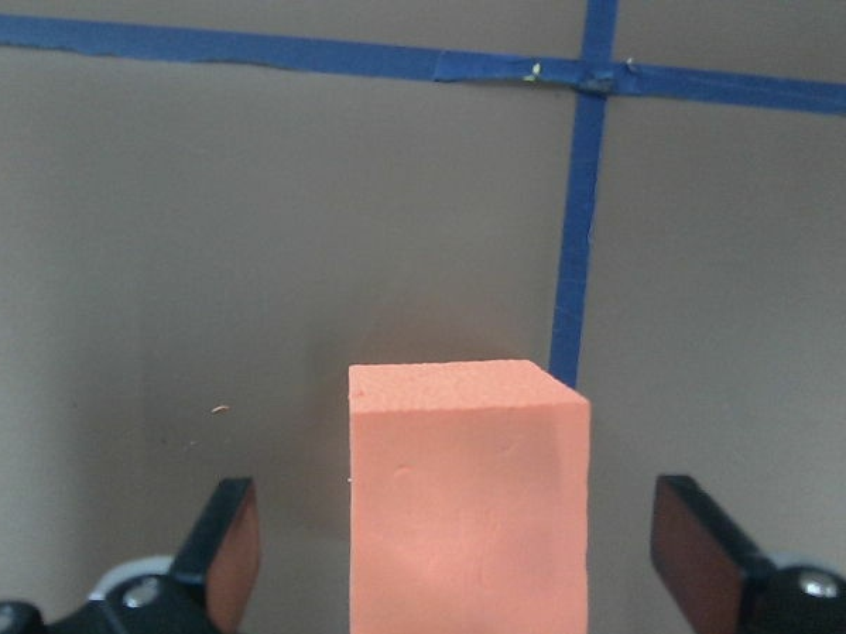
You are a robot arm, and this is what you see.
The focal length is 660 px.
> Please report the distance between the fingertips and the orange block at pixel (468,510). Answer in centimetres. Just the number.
0.5
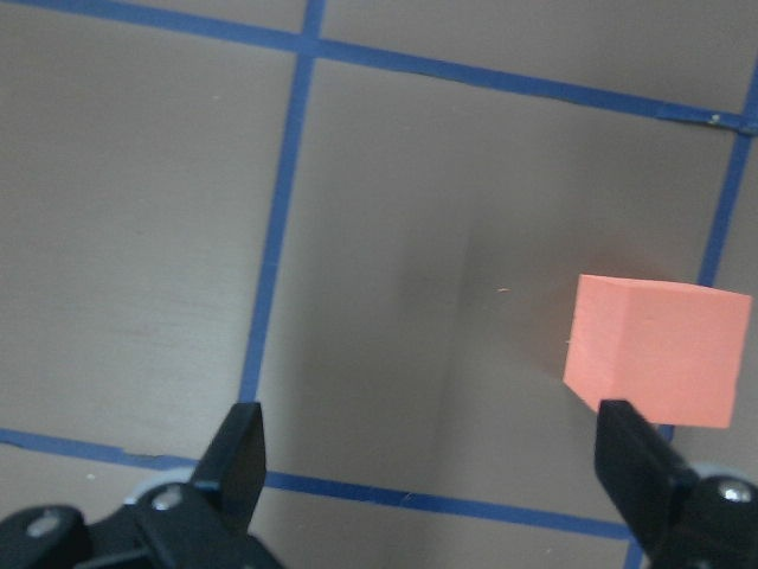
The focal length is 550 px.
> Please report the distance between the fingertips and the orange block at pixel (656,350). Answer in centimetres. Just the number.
14.6
